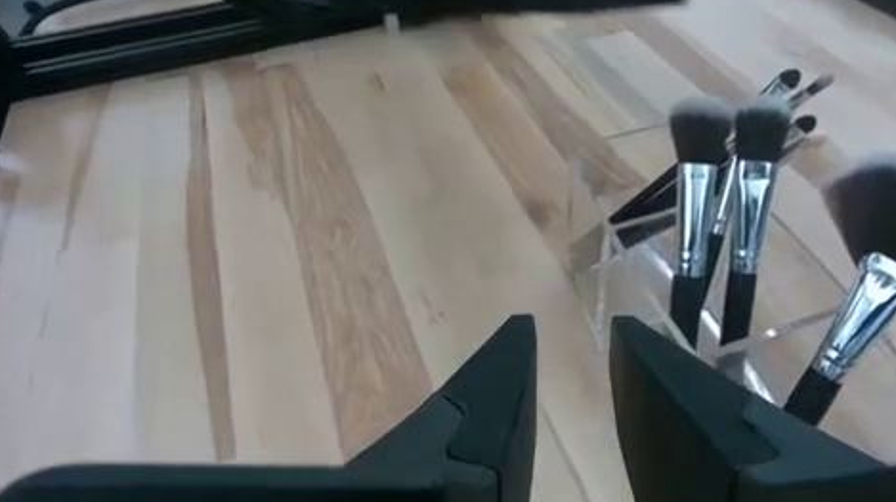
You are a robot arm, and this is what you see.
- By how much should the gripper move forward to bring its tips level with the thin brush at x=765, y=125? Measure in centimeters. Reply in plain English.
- Moving straight along its axis, the tool tip reaches the level of the thin brush at x=765, y=125 after 13.4cm.
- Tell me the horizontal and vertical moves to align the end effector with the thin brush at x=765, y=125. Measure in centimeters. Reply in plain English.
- The in-plane displacement between the gripper axis and the thin brush at x=765, y=125 amounts to 8.2cm right and 1.1cm up.
